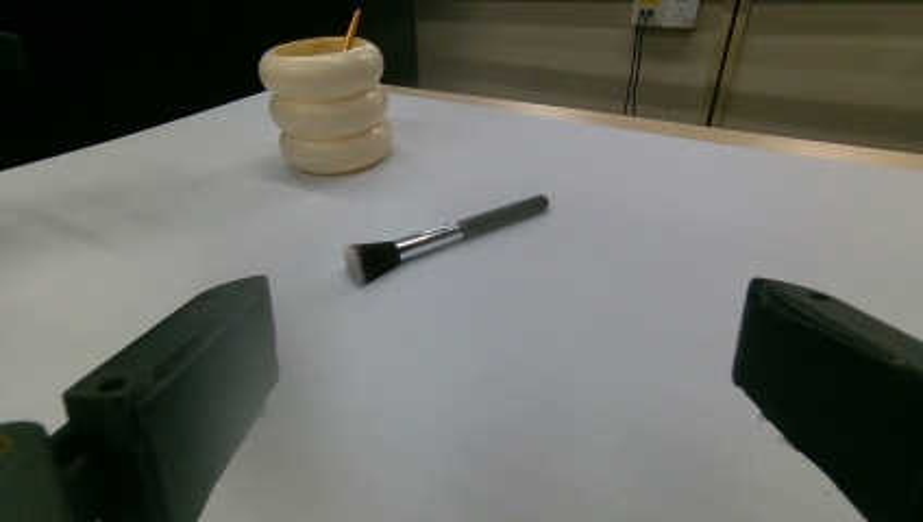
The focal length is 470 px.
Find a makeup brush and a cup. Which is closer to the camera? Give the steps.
Makeup brush: pixel (373, 257), depth ≈ 28.4 cm
Cup: pixel (327, 105), depth ≈ 37.9 cm
Comparison: 28.4 < 37.9
Answer: makeup brush
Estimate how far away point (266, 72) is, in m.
0.373
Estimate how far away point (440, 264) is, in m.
0.295
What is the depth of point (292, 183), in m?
0.406
